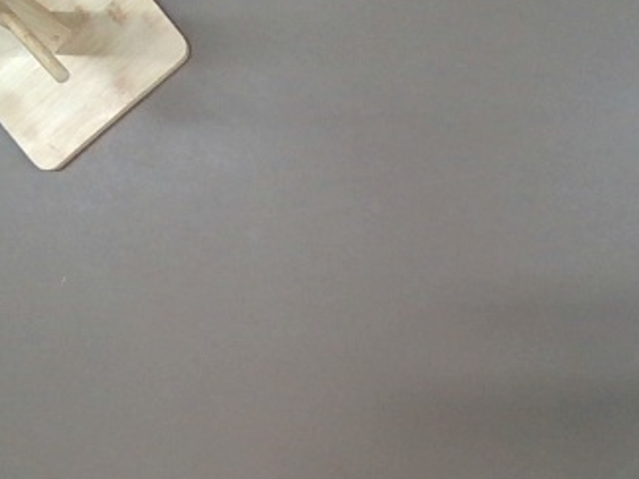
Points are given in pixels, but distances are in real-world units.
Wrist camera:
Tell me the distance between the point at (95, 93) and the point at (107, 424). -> approx. 28.0 centimeters
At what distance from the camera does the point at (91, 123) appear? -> approx. 63.3 centimeters
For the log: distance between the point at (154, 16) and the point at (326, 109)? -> approx. 15.7 centimeters
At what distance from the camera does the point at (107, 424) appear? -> approx. 65.2 centimeters
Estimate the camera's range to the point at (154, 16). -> approx. 62.9 centimeters
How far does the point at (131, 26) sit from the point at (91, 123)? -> approx. 8.4 centimeters
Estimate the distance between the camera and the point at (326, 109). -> approx. 63.7 centimeters
